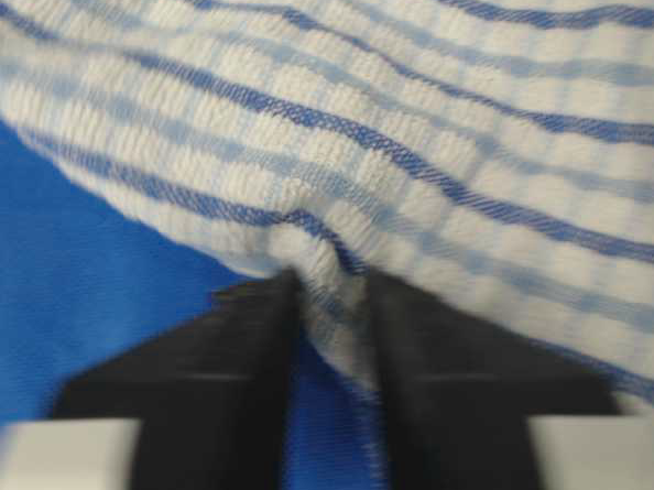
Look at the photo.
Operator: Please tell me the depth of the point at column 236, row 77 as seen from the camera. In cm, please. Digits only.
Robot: 15.9
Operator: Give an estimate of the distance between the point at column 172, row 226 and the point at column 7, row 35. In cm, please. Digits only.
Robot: 5.9
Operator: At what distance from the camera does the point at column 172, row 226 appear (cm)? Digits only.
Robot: 15.5
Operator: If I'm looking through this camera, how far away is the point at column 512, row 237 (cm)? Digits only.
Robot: 15.9
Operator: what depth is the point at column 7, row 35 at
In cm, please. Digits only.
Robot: 16.3
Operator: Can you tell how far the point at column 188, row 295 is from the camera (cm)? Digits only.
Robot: 16.4
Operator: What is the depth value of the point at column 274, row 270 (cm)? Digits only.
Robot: 15.5
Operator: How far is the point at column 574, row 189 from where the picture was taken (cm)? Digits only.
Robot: 16.3
